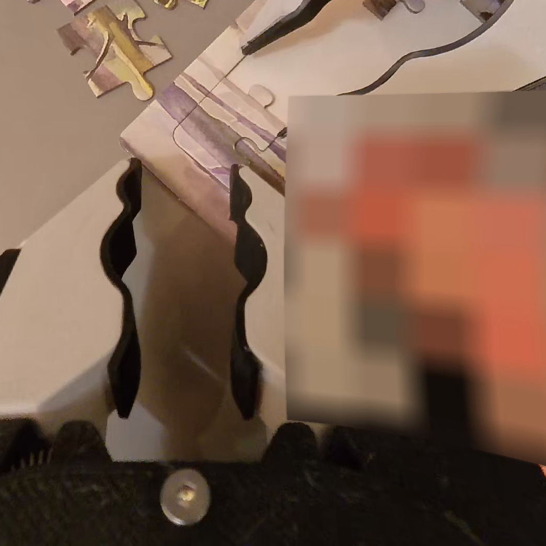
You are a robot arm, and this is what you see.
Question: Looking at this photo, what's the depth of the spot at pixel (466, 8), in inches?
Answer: 7.5 in

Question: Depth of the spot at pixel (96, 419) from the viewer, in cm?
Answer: 7.1 cm

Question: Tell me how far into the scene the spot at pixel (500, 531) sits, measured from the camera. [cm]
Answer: 6.2 cm

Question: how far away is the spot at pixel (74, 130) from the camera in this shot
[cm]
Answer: 13.9 cm

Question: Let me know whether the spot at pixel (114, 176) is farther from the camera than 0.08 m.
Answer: Yes

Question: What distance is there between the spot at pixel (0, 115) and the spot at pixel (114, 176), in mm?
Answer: 63 mm

